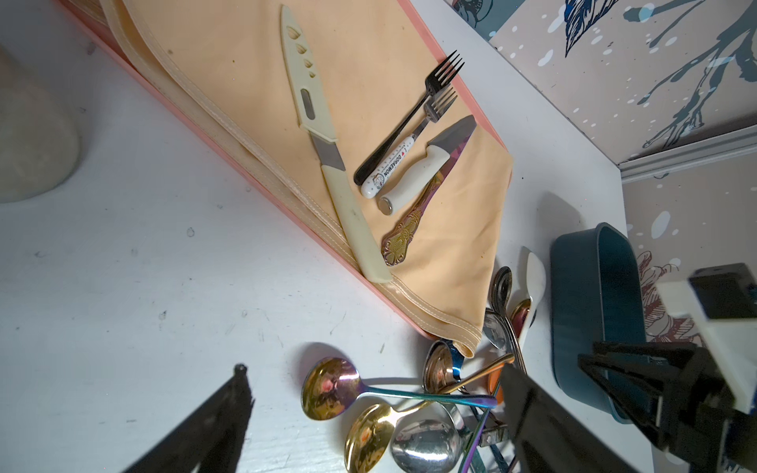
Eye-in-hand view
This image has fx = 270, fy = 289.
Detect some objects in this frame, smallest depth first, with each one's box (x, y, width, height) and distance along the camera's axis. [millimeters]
1. iridescent ladle: [302, 358, 195, 62], 186 mm
2. orange cloth: [102, 0, 411, 356], 189 mm
3. gold ladle: [344, 354, 170, 119], 198 mm
4. cream knife: [281, 6, 112, 277], 218 mm
5. iridescent ladle: [423, 340, 85, 133], 236 mm
6. white handled knife: [377, 115, 99, 100], 303 mm
7. black fork: [354, 50, 110, 136], 317 mm
8. teal plastic container: [550, 223, 96, 200], 343 mm
9. white spoon: [518, 252, 28, 95], 386 mm

